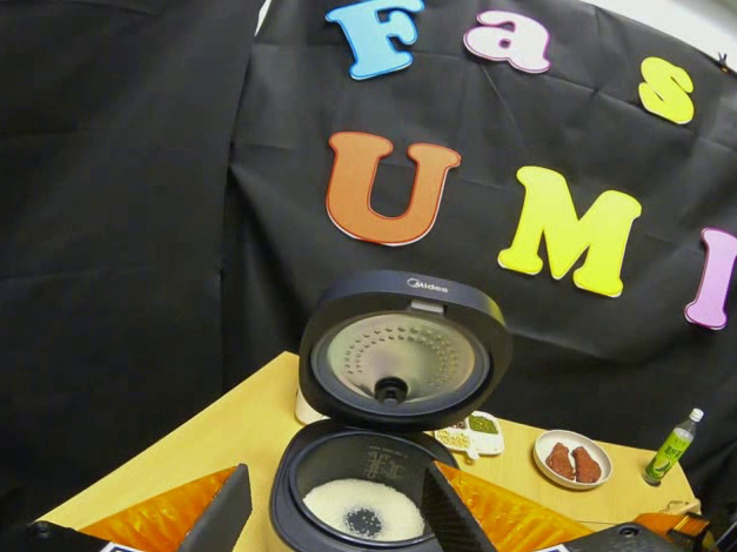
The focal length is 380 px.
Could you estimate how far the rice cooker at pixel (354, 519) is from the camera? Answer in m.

approximately 0.360 m

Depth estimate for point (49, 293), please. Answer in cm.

approximately 56.1 cm

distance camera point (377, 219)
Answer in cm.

approximately 90.5 cm

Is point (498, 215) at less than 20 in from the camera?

no

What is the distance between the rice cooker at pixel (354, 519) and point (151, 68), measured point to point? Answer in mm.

approximately 1038 mm

